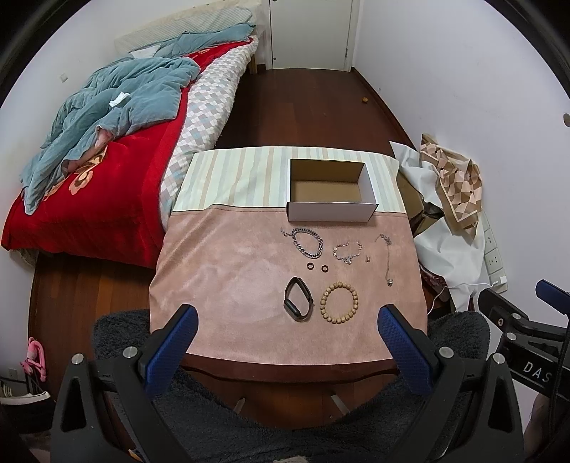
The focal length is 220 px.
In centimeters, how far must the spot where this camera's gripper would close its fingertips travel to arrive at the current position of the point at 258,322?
27.8

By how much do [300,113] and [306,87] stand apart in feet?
1.651

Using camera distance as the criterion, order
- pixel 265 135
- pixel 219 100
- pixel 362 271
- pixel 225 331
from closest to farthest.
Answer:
pixel 225 331 → pixel 362 271 → pixel 219 100 → pixel 265 135

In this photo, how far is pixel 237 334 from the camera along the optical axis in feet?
1.207

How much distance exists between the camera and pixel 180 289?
0.403 metres

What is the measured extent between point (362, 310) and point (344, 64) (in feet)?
8.432

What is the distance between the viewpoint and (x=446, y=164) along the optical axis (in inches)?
30.94

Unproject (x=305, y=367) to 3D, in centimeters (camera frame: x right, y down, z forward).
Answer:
(3.3, 22.2, 34.1)

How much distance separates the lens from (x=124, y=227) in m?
0.507

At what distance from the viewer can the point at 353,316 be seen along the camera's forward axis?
0.382m

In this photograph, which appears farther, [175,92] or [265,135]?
[265,135]

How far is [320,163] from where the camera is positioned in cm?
47.2

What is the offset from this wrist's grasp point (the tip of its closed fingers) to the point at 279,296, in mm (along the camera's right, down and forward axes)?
(-14, 66, 270)

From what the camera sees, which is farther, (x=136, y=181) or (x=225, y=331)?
(x=136, y=181)

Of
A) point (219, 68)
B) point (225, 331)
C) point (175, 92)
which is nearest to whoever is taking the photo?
point (225, 331)

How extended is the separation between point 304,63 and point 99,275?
8.604 feet

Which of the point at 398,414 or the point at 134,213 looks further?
the point at 134,213

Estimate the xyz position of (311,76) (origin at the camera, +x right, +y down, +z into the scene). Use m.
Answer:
(0.253, -1.686, 1.741)

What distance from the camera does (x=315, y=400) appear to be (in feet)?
2.219

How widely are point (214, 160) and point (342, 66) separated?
2.287 m

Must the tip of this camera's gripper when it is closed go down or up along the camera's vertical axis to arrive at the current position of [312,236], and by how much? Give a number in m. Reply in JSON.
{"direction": "up", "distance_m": 0.046}

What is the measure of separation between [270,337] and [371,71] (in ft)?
7.263

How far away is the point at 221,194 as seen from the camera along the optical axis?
499 millimetres

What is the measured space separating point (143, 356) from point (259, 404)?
836mm

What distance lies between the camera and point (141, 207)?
0.465 metres

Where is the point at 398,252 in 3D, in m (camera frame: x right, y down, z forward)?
(0.247, 0.023, 0.437)

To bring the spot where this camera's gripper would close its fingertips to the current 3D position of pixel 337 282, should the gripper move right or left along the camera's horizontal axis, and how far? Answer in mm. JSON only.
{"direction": "right", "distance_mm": 97}
